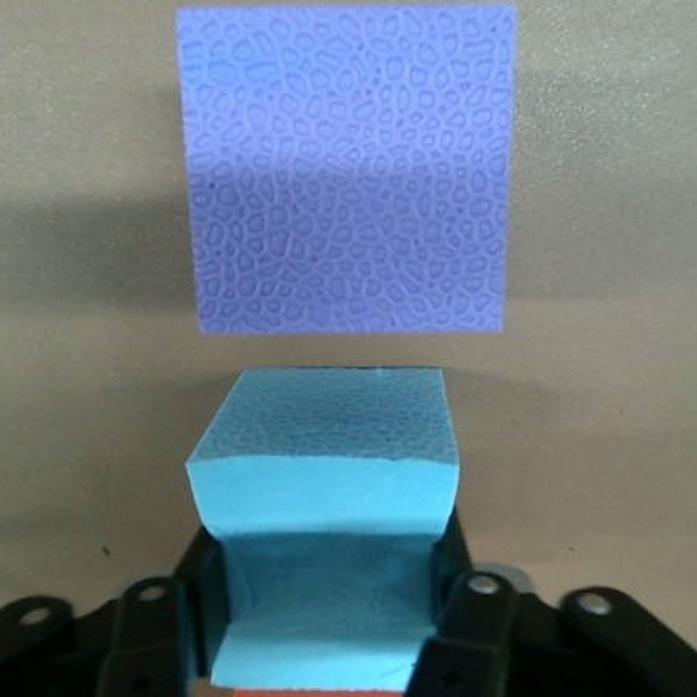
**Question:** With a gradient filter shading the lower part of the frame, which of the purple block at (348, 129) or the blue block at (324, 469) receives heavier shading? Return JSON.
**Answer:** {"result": "the blue block"}

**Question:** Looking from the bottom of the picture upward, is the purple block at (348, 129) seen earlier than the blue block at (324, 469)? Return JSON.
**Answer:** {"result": "no"}

